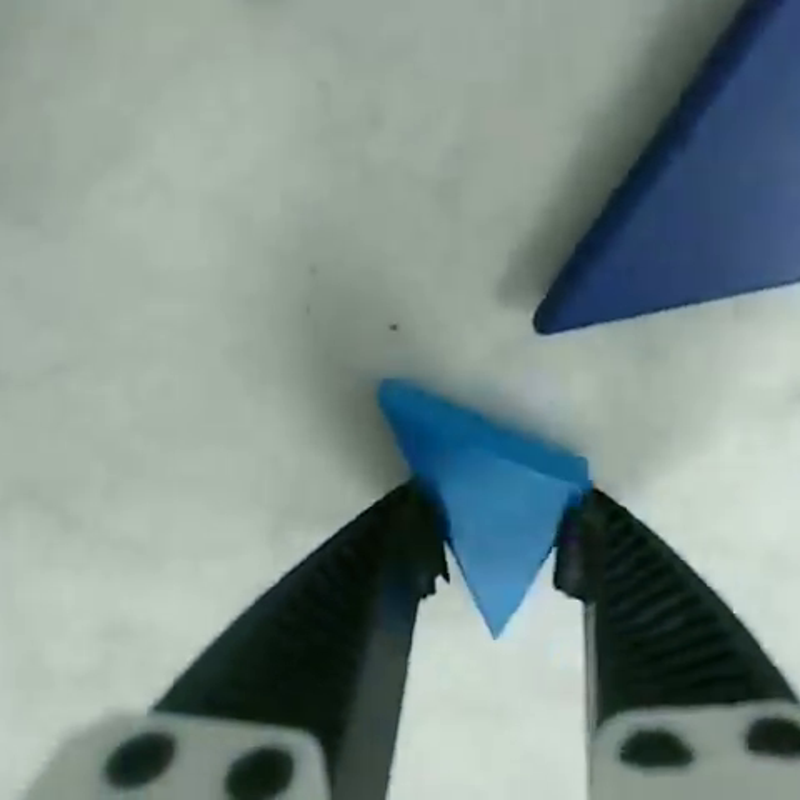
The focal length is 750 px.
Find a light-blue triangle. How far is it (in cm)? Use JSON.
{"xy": [495, 484], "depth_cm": 11.1}
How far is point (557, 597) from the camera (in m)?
0.129
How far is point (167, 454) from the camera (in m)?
0.117
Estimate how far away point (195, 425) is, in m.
0.115
